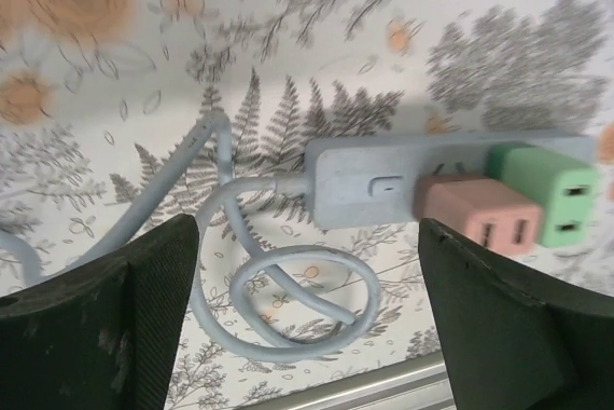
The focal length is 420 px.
Prompt: Which side, right or left, should the arm veer to deliberately nudge the pink adapter at column 480, row 214?
Response: right

Prompt: If someone slid the green adapter at column 544, row 192 farther out on the gripper's same side, would it move left or right as seen by the camera?
Response: right

Prompt: For 'the gripper does not have the green adapter at column 544, row 192 on its ___ side' to be accurate in the camera view, which word goes in the blank, left or right?
Response: left

